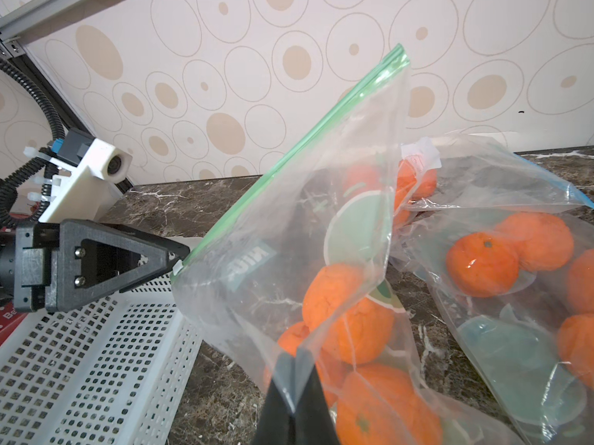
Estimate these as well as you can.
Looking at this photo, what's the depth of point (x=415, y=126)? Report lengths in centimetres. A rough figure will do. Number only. 54
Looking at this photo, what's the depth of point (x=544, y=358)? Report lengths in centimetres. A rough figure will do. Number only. 27
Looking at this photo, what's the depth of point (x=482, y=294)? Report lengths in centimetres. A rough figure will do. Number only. 31
